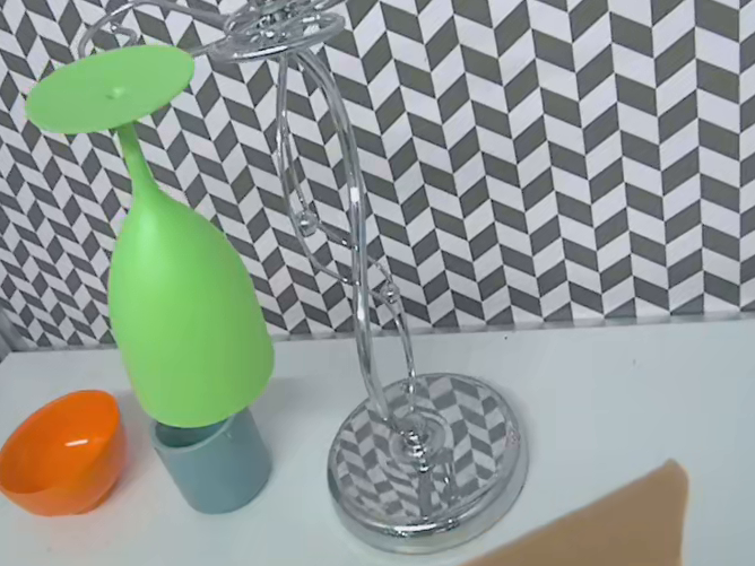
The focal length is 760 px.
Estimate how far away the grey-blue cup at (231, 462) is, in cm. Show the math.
Actual size ≈ 7.8 cm
Edge pixels: (168, 472), (270, 456)
Size in the image = √((270 - 168)² + (472 - 456)²) = 103 px
Depth = focal length · actual size / size in the image = 760 · 7.8 / 103 = 57.6 cm
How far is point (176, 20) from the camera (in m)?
0.59
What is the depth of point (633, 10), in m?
0.47
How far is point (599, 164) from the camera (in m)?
0.54
